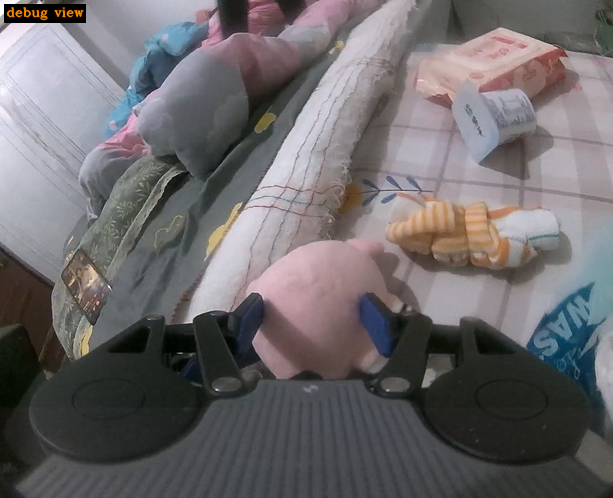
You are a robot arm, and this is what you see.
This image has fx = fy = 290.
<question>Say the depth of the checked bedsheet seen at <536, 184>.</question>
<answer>About 18.1cm.</answer>
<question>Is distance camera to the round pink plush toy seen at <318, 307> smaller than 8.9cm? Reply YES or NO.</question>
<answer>NO.</answer>
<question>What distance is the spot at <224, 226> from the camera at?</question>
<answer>About 29.2cm.</answer>
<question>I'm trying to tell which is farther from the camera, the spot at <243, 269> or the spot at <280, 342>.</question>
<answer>The spot at <243, 269>.</answer>
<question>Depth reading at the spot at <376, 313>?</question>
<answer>About 10.8cm.</answer>
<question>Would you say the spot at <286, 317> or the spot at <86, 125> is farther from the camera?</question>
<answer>The spot at <86, 125>.</answer>
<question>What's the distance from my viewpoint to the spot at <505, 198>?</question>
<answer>About 19.4cm.</answer>
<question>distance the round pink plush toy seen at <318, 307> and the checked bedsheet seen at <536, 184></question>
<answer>About 20.7cm.</answer>
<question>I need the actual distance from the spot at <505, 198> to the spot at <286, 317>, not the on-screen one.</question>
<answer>About 19.5cm.</answer>
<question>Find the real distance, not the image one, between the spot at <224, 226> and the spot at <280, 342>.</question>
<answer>About 18.9cm.</answer>
